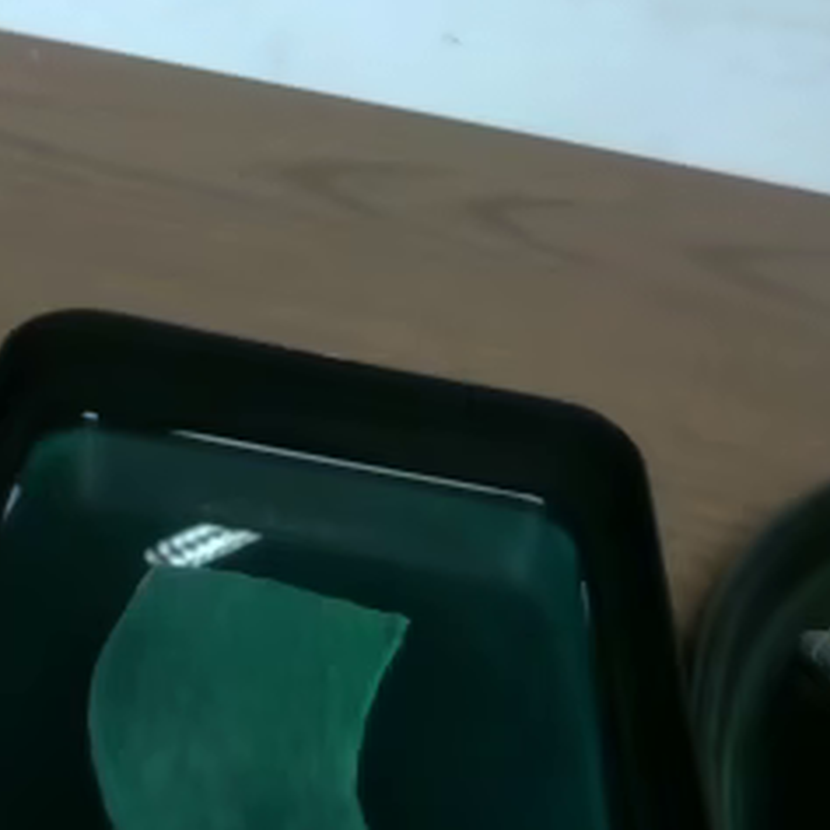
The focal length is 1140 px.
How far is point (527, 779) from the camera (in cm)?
27.9
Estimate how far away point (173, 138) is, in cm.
53.5
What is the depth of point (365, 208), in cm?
51.0
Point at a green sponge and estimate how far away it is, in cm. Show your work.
Location: (246, 660)
Opposite edges: (92, 742), (358, 742)
Apparent size = 358 - 92 = 266 px
Actual size ≈ 5.7 cm
Depth = focal length * actual size / apparent size = 1140 * 5.7 / 266 = 24.4 cm
